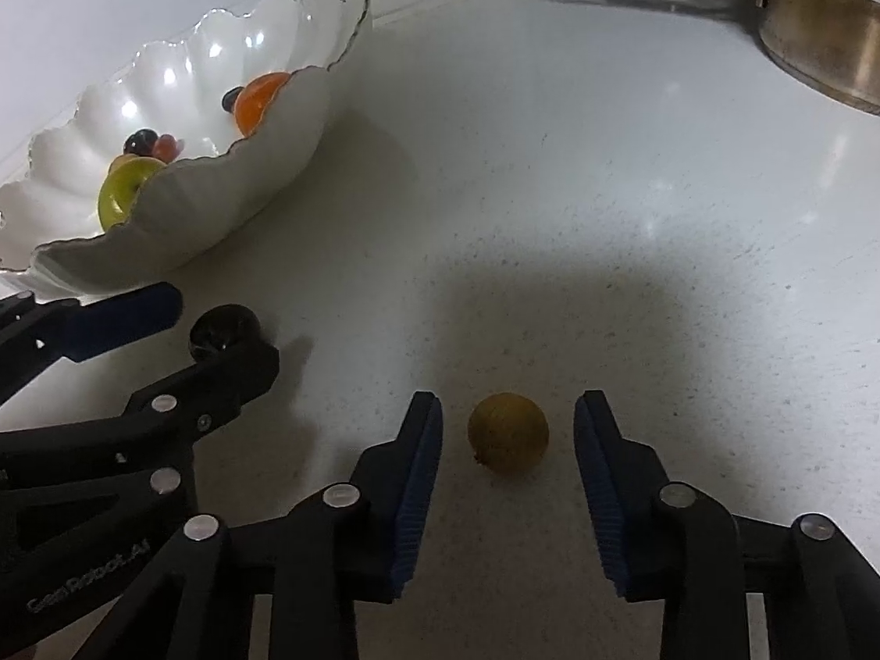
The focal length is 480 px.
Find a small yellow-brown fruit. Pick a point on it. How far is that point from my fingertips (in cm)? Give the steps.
Where the fingertips would meet: at (512, 407), depth ≈ 12.9 cm
Small yellow-brown fruit: at (507, 429), depth ≈ 12.1 cm
Ahead = object depth - fingertip depth = 12.1 - 12.9 = -0.8 cm
Right of the fingertips ≈ -0.1 cm
Down from the fingertips ≈ 0.4 cm
Total distance = √(ahead² + right² + down²) = √((-0.8)² + (-0.1)² + 0.4²) = 0.9 cm
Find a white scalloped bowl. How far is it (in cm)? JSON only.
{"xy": [203, 67], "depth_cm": 29.9}
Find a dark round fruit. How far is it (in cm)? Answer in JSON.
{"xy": [229, 324], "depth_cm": 15.0}
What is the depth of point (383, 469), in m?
0.084
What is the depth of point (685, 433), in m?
0.132
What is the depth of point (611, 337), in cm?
15.7
